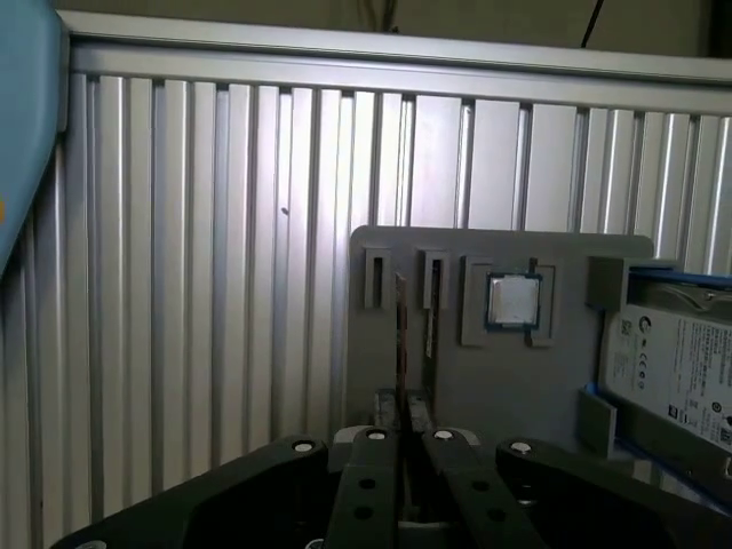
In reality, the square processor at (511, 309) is 34 mm wide.
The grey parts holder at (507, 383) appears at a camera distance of 305 mm.
